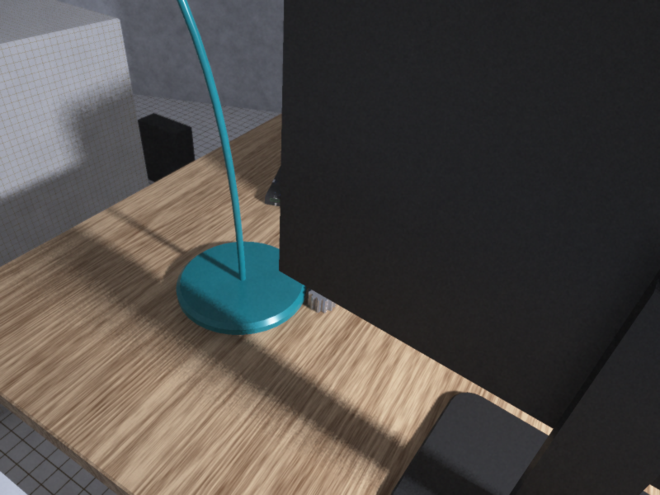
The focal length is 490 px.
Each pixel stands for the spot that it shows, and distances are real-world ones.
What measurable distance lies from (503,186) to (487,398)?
0.309 m

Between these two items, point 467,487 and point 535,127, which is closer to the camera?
point 535,127

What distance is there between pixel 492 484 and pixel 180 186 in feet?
1.993

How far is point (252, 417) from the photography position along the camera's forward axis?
47.7cm

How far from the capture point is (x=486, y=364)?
1.190 feet

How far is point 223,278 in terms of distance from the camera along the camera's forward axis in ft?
1.974

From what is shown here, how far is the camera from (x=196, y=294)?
57.6 cm

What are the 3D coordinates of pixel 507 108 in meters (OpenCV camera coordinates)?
(0.097, -0.076, 0.265)

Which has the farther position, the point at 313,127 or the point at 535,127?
the point at 313,127

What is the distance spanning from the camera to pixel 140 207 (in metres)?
0.734

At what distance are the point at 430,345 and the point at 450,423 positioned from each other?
5.36 inches

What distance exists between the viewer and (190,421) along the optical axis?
0.469 meters

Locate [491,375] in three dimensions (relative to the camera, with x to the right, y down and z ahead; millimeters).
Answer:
(121, 96, 365)

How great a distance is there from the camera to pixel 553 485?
34.3 cm

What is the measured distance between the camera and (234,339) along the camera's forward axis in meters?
0.551

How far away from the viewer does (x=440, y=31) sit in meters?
0.267

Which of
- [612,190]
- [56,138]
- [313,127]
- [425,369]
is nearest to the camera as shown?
[612,190]

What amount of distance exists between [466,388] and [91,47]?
4.091ft

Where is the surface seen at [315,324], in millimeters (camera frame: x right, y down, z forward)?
(-17, 92, 579)

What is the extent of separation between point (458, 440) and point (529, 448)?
0.068 metres

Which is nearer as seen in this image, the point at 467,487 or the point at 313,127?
the point at 313,127

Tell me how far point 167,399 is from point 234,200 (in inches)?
8.49

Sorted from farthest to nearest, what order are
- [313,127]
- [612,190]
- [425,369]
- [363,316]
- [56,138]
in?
1. [56,138]
2. [425,369]
3. [363,316]
4. [313,127]
5. [612,190]
